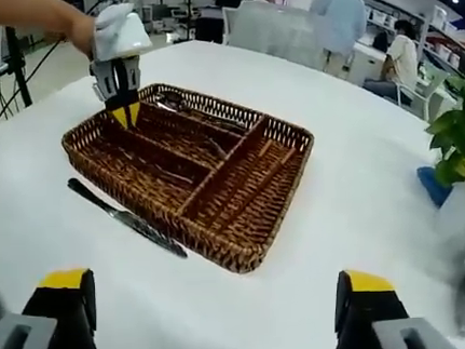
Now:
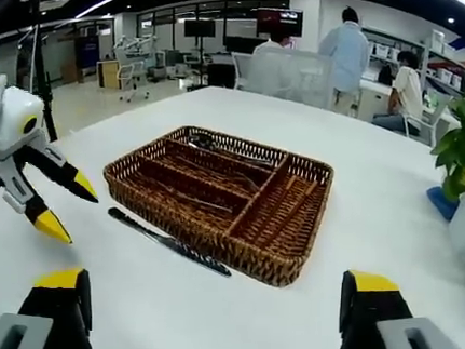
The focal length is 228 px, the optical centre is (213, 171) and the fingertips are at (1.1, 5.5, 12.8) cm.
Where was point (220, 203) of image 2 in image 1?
[181, 172]
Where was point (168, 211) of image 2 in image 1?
[120, 184]
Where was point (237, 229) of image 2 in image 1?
[197, 204]
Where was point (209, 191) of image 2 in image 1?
[170, 159]
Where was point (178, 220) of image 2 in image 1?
[130, 195]
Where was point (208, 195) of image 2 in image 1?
[169, 163]
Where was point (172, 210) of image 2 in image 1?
[123, 182]
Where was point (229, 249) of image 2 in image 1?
[182, 229]
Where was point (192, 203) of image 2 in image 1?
[152, 172]
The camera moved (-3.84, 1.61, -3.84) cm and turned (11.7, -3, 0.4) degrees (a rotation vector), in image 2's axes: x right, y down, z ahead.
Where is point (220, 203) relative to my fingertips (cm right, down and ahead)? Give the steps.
In image 1: (181, 172)
Lens distortion: small
With the camera's turn undone = (181, 172) rotated by (-11.7, 3, -0.4) degrees = (193, 219)
Disparity in x = 193 - 220 = -27 px
Pixels from centre = 193 - 213 = -20 px
Depth = (focal length * move right - pixels from centre * move ahead) / disparity = (228 * (-3.84) - (-20) * (-3.84)) / (-27) = (-875.52 - 76.8) / (-27) = -952.32 / (-27) = 35.3 cm
Right of the camera = (x - centre x) * depth / focal length = (220 - 213) * 35.3 / 228 = 1.1 cm
Down from the camera = (y - centre y) * depth / focal length = (203 - 171) * 35.3 / 228 = 5.0 cm
From the fingertips = (right, down, depth) - fingertips = (1.1, 5.0, 35.3) - (1.1, 5.5, 12.8) = (0.0, -0.5, 22.5) cm
Between the fingers? no
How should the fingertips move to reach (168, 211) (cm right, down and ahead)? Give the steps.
In image 1: (120, 184)
Lens distortion: too large to triangulate
Depth by eye: about 29.1 cm
Right of the camera = (x - centre x) * depth / focal length = (168 - 213) * 29.1 / 228 = -5.7 cm
Down from the camera = (y - centre y) * depth / focal length = (211 - 171) * 29.1 / 228 = 5.1 cm
From the fingertips = (right, down, depth) - fingertips = (-5.7, 5.1, 29.1) - (1.1, 5.5, 12.8) = (-6.8, -0.4, 16.3) cm
Between the fingers? no
